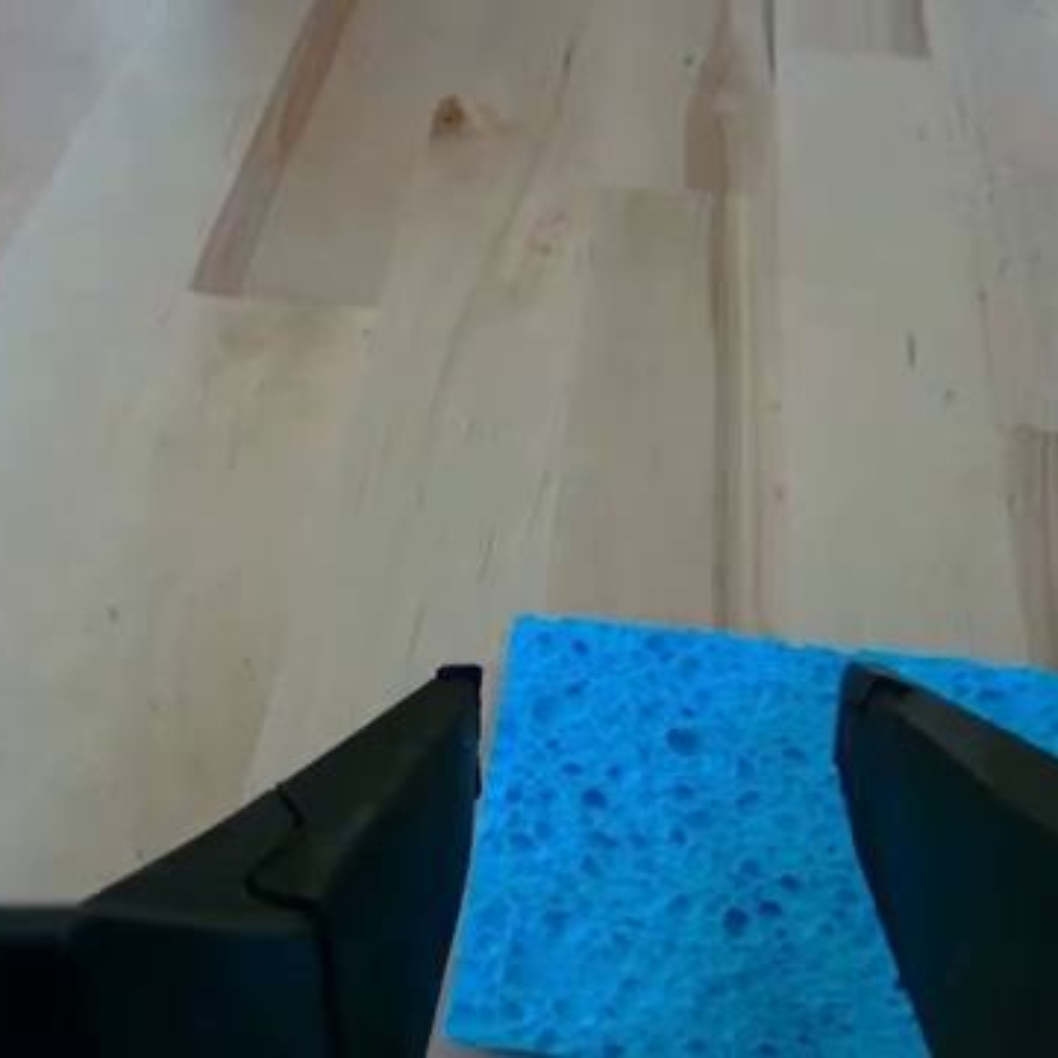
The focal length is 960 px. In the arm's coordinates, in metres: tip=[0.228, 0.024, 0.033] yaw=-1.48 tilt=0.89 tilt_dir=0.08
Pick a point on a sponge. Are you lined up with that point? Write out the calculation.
Sponge: at (718, 856)
Going straight down, the gripper lands at: (644, 794)
Offset right in the image ≈ 0.010 m
Offset up in the image ≈ -0.009 m
Image right, in the arm's axes = (cos(yaw), sin(yaw)) = (cos(-1.48), sin(-1.48)) = (0.091, -0.996)
Image up, in the arm's axes = (-sin(yaw), cos(yaw)) = (0.996, 0.091)
Move = offset right * image right + offset up * image up = 0.010 * (0.091, -0.996) + (-0.009) * (0.996, 0.091) = (-0.008, -0.011) m
Target = tip + move = (0.228, 0.024) + (-0.008, -0.011) = (0.220, 0.013) m
Length of the move = sqrt((-0.008)^2 + (-0.011)^2) = 0.014 m
Lined up (within 0.02 m)? 0.014 < 0.02, so yes
